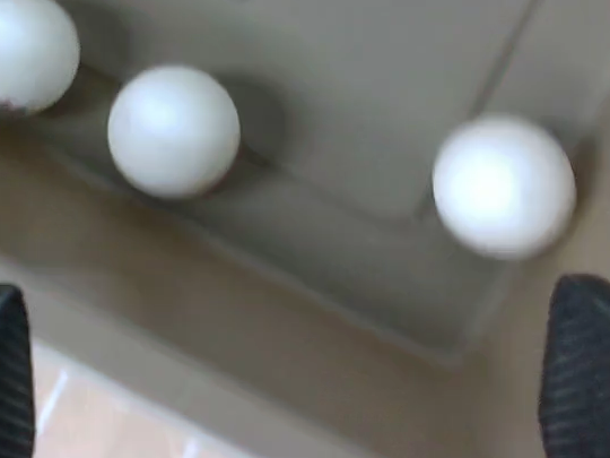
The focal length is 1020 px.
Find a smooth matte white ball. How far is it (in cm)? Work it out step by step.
Position in the image: (174, 128)
Endpoints: (107, 132), (240, 132)
Apparent span = 240 - 107 = 133 px
True span ≈ 3.8 cm
Distance = focal length · true span / apparent span = 1020 · 3.8 / 133 = 29.1 cm
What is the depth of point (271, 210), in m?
0.326
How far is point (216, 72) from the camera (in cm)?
33.3
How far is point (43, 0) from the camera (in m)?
0.311
